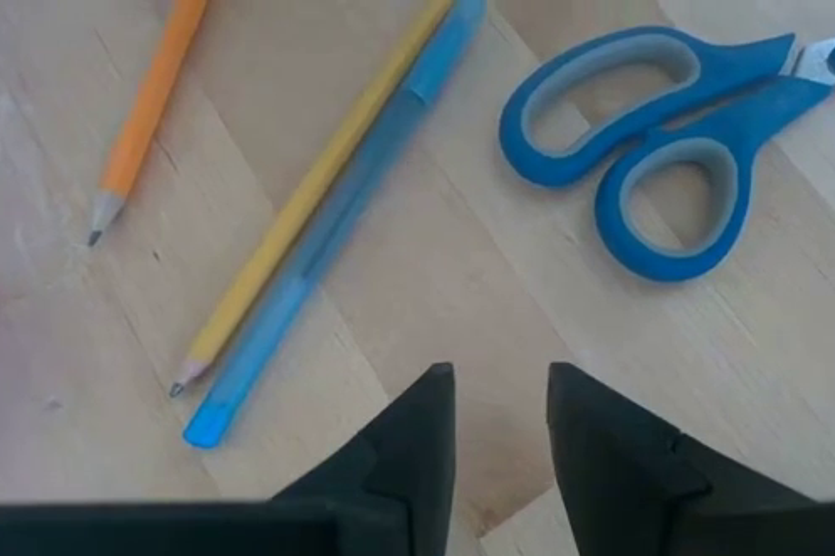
If we want the orange pencil at 150,108 and the scissors at 689,126 less likely to touch, which way should the scissors at 689,126 be nudged sideways in the picture, right or left?
right
Would the claim 'the orange pencil at 150,108 sits to the left of the light blue pen at 333,227 from the camera's view' be accurate?
yes
